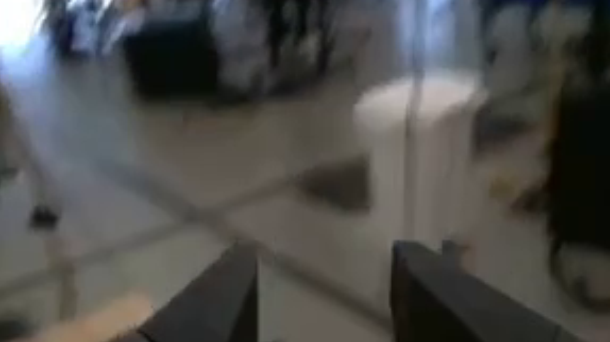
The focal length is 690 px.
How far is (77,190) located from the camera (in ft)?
11.645

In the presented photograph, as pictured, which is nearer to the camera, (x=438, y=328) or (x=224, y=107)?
(x=438, y=328)

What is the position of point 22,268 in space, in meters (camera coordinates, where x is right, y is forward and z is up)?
(-1.148, 2.751, -0.396)

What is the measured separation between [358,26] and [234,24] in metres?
1.031

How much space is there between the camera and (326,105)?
4403 mm

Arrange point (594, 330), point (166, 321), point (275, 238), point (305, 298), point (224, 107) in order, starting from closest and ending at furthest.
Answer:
point (166, 321) → point (594, 330) → point (305, 298) → point (275, 238) → point (224, 107)

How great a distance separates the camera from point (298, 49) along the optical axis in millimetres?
5113

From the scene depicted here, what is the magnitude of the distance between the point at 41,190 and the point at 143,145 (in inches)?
109.45

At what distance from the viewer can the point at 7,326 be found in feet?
7.720

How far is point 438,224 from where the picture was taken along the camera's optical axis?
252.6 cm

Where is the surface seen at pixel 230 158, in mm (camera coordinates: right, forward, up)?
(-409, 3747, 72)

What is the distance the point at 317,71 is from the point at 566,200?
116.13 inches

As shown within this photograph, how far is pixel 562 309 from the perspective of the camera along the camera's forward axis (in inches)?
85.46

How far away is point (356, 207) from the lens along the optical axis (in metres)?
3.018

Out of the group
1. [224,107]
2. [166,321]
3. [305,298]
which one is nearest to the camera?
[166,321]

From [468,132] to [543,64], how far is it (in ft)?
7.469

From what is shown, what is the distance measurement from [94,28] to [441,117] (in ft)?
12.643

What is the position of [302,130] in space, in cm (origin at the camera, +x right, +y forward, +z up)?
(-1.8, 401.9, 23.7)

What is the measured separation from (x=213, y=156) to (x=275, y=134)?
397mm

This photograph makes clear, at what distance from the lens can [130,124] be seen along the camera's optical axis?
4.552 meters

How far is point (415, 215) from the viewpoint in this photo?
242.6 centimetres

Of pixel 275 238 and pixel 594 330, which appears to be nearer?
pixel 594 330

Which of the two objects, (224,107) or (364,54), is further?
(364,54)
